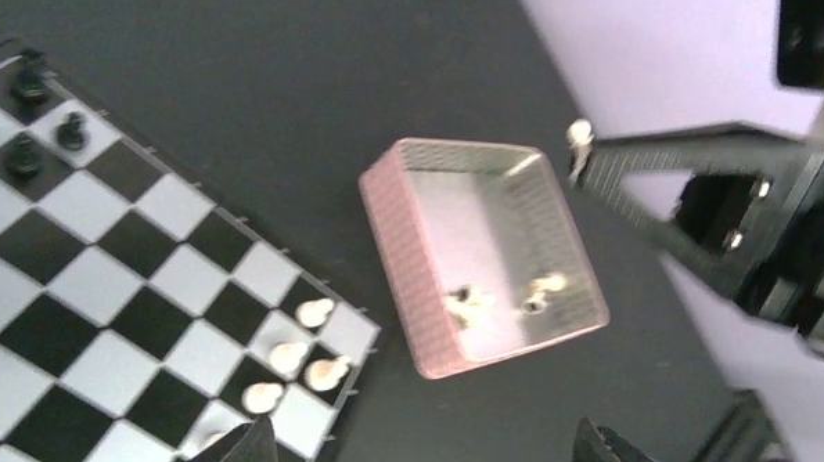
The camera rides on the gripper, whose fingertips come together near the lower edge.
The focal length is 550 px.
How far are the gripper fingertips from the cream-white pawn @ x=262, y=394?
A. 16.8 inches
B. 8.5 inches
B
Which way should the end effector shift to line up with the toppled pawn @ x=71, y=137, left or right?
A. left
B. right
A
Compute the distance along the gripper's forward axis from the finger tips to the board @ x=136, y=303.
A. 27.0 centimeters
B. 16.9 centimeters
B
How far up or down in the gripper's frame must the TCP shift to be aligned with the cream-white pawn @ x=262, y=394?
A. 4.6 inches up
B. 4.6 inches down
B
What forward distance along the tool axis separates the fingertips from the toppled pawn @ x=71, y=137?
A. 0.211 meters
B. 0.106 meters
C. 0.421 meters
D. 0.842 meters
A
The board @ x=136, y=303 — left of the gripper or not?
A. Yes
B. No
A
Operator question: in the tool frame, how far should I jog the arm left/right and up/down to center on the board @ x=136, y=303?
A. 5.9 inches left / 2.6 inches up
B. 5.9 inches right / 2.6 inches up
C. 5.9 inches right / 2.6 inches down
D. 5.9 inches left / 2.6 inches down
D
